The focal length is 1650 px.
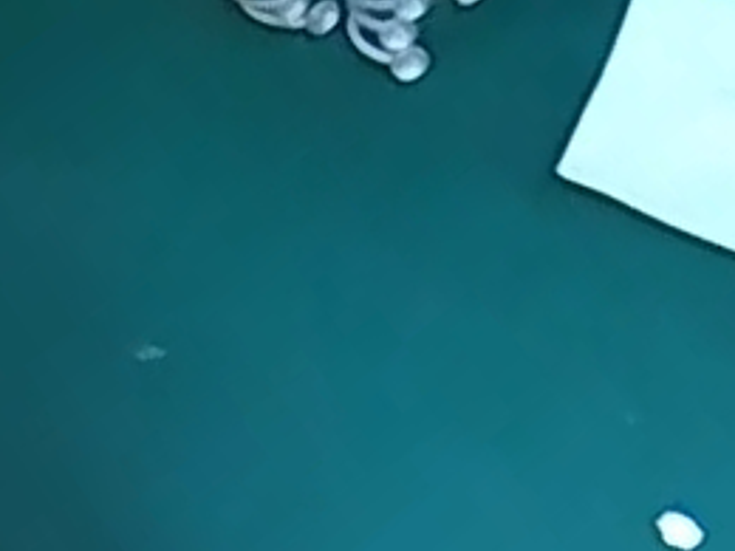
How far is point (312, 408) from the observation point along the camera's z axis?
273mm

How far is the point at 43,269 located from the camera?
0.905 ft

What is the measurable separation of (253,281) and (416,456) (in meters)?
0.040

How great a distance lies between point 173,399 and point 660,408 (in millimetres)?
80

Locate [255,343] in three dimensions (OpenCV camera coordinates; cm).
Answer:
(-1.9, 1.1, 27.6)

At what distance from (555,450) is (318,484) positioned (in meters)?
0.039

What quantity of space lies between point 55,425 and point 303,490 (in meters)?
0.042

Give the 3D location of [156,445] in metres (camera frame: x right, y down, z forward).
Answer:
(-0.034, 0.028, 0.269)

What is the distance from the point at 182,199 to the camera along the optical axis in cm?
28.4

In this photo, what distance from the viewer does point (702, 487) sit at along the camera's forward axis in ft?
0.883

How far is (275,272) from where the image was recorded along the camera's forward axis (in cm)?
28.0

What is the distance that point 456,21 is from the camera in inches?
11.58

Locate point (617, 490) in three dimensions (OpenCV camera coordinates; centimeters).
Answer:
(4.0, 3.5, 26.9)

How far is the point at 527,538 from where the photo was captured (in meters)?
0.266

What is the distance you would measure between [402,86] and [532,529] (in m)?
0.081

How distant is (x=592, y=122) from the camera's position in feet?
0.947

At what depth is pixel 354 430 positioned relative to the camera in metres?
0.272

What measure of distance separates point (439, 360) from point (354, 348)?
14 mm
